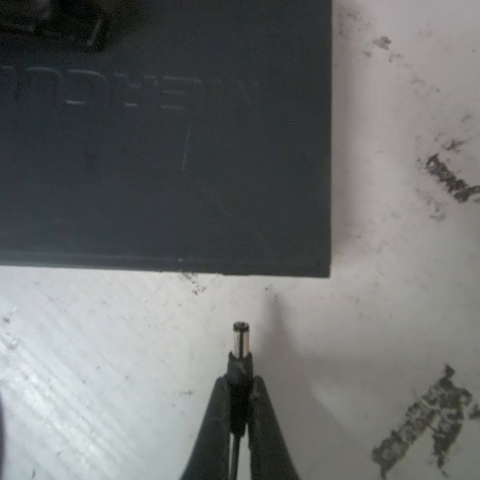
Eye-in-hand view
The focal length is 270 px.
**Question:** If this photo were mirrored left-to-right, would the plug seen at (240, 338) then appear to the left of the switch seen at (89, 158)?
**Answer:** yes

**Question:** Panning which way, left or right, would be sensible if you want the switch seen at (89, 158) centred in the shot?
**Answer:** left

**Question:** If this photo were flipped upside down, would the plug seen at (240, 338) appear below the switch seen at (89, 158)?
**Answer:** no

